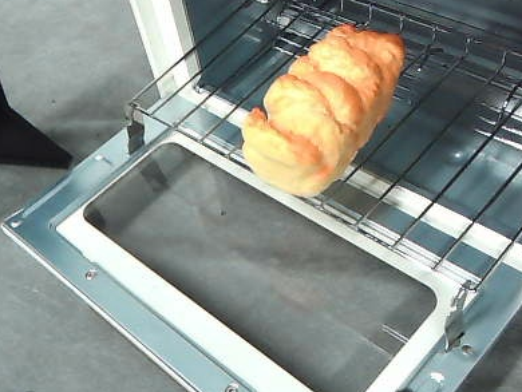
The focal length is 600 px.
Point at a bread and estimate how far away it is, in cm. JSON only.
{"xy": [327, 107], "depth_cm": 30.9}
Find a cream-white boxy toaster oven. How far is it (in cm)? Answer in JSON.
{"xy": [291, 309], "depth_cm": 38.6}
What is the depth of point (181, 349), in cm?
33.8
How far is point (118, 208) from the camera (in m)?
0.46
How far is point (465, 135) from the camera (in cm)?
41.0
